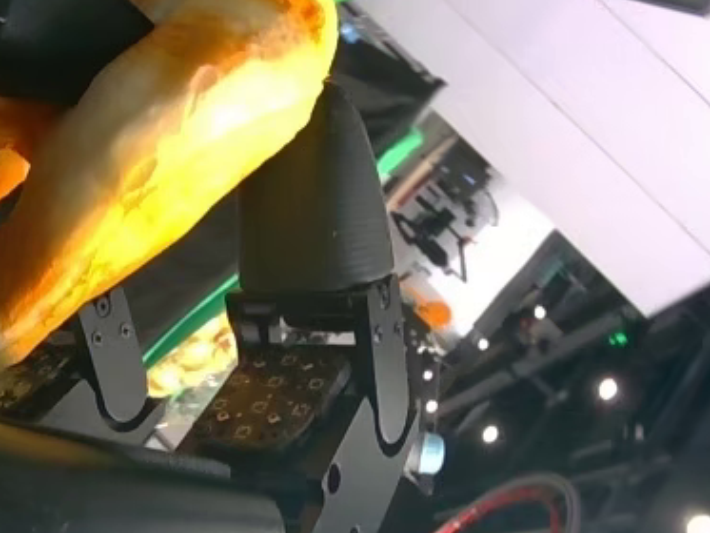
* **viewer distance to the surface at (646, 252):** 2.89 m
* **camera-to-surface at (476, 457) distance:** 6.12 m
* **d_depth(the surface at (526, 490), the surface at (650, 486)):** 0.81 m
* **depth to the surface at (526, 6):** 2.55 m
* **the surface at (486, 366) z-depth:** 6.42 m
